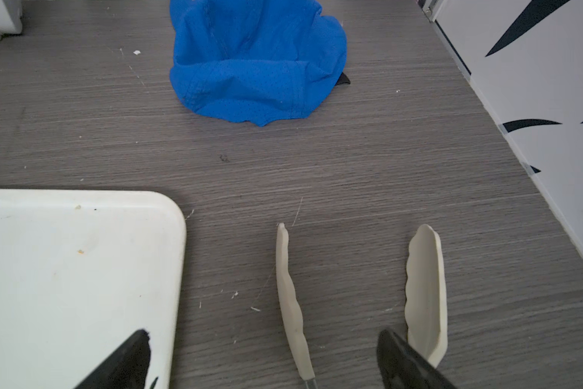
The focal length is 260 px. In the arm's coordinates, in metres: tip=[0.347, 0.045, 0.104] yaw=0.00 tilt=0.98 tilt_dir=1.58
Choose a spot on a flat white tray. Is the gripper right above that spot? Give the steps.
Flat white tray: pixel (34, 281)
Where the gripper would land: (263, 346)
Gap right in the image ≈ -0.164 m
Gap up in the image ≈ 0.038 m
Image right, in the arm's axes = (cos(yaw), sin(yaw)) = (cos(0.00), sin(0.00)) = (1.000, 0.000)
Image up, in the arm's axes = (-sin(yaw), cos(yaw)) = (0.000, 1.000)
Move = gap right × image right + gap up × image up = -0.164 × (1.000, 0.000) + 0.038 × (0.000, 1.000) = (-0.164, 0.038) m
New position = tip + move = (0.347, 0.045) + (-0.164, 0.038) = (0.183, 0.083) m
Length of the move = √((-0.164)² + 0.038²) = 0.168 m
Lined up (within 0.02 m)? 0.168 ≥ 0.02, so no
